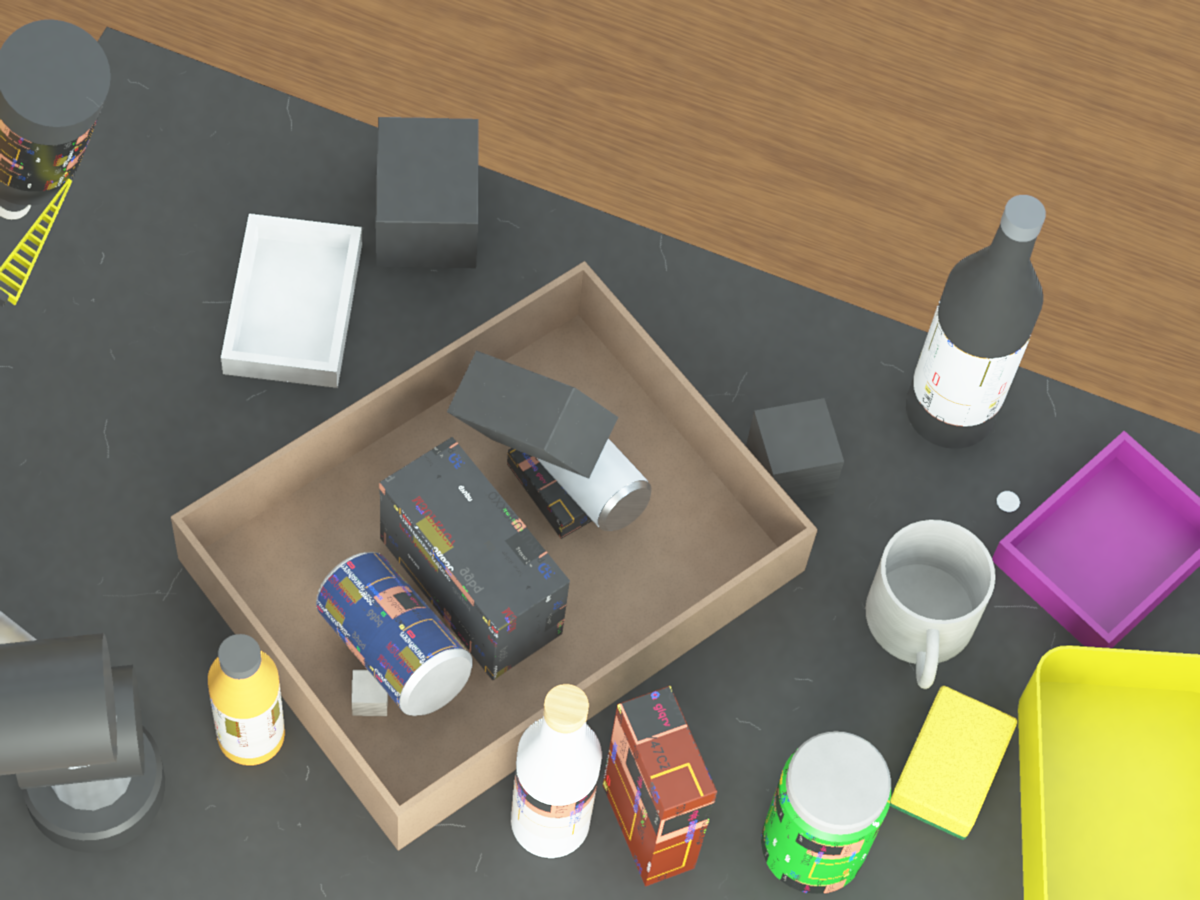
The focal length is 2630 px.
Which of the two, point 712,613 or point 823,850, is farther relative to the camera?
point 712,613

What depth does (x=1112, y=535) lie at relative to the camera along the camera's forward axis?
2.15m

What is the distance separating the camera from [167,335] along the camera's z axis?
2.18 metres

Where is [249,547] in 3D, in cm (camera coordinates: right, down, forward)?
(-27.9, 7.8, 209.4)

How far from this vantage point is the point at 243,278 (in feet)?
7.16

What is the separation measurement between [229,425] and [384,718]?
0.29 meters

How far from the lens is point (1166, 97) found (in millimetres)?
3443

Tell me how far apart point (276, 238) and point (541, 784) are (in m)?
0.59

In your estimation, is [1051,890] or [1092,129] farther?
[1092,129]

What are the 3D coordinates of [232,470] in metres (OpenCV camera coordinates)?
(-0.297, 0.017, 2.128)

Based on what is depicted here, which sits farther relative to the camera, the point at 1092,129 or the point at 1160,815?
the point at 1092,129

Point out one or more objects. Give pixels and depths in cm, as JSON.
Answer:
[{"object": "block", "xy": [533, 414], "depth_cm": 201.6}, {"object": "bottle", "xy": [556, 776], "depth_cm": 185.9}]

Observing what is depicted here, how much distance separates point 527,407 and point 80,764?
0.54 metres

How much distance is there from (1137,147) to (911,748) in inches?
61.17

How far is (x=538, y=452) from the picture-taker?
2.04 m

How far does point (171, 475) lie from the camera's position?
2123 mm

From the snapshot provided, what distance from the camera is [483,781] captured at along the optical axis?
6.540 feet

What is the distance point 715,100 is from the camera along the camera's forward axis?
3395mm
